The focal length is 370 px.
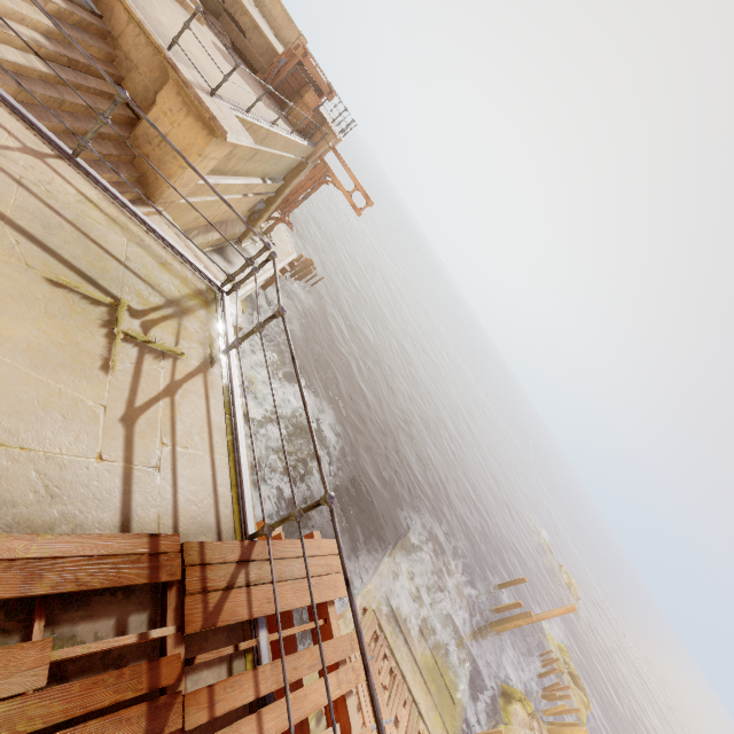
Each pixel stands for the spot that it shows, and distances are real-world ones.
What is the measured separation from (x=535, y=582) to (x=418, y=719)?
3579 cm

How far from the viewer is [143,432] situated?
3.11m

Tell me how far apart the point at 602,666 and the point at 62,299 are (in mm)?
68345

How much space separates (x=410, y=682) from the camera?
46.1ft

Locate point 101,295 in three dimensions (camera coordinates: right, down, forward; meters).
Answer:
(-2.49, -0.67, 3.44)

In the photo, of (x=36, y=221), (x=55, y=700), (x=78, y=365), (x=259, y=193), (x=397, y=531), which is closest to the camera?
(x=55, y=700)

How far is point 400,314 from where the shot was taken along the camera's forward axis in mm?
61281

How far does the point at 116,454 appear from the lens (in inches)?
111

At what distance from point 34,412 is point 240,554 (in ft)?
6.09

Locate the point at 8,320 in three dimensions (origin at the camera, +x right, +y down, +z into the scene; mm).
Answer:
(-2626, -340, 2689)

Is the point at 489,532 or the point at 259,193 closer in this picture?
the point at 259,193

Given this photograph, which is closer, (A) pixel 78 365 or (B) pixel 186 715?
(B) pixel 186 715

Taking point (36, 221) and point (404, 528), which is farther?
point (404, 528)

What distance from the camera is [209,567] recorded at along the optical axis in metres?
2.84

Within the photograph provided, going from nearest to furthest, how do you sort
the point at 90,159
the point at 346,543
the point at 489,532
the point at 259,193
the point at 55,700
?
the point at 55,700
the point at 90,159
the point at 259,193
the point at 346,543
the point at 489,532

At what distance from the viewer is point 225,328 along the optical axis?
480cm

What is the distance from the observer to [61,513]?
2344 millimetres

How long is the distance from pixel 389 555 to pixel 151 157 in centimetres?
1792

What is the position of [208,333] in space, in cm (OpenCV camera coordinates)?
(-195, -42, 451)

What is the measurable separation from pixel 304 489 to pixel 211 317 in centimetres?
1304

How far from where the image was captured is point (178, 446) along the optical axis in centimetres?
331

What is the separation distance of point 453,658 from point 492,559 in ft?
57.9

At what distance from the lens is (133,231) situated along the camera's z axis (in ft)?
14.3
